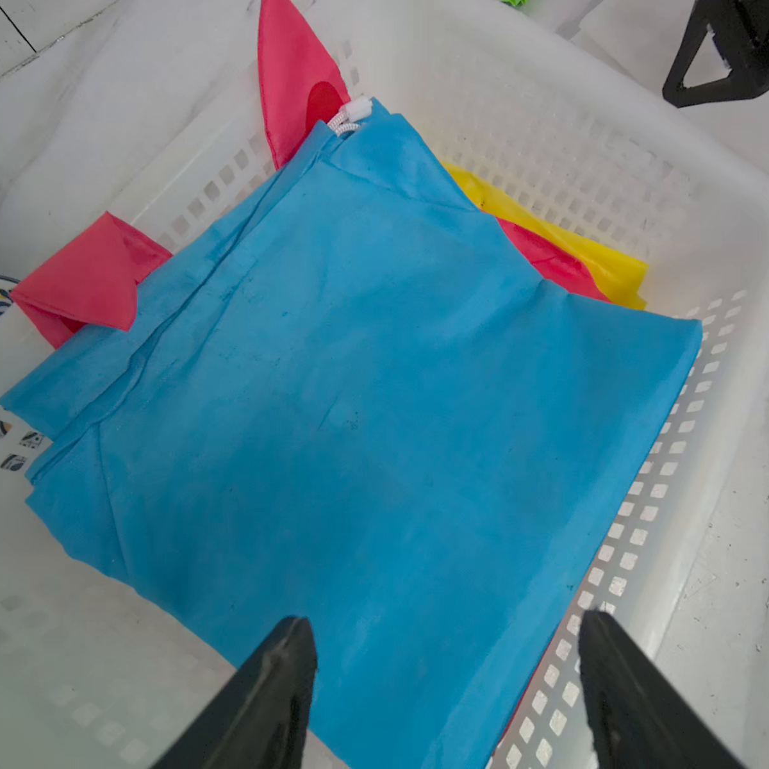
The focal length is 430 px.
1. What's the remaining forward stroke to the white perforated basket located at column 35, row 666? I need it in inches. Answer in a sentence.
The approach-axis offset between the TCP and the white perforated basket located at column 35, row 666 is 1.3 in.
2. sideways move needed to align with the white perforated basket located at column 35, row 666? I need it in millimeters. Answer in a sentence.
Measured left/right from the fingertips, the white perforated basket located at column 35, row 666 sits 143 mm to the left.
